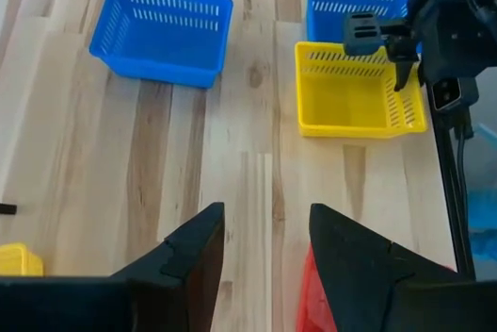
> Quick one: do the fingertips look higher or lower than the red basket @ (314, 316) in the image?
In the image, the fingertips appear higher than the red basket @ (314, 316).
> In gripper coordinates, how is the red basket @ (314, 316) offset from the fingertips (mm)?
67 mm to the right, 218 mm down and 164 mm forward to reach the red basket @ (314, 316).
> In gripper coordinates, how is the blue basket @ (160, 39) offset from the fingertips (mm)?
130 mm to the left, 76 mm up and 365 mm forward to reach the blue basket @ (160, 39).
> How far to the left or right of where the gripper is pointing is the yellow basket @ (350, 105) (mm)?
Best guess: 137 mm to the right.
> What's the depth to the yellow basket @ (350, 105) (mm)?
That's 428 mm.
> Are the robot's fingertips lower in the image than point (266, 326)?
No.
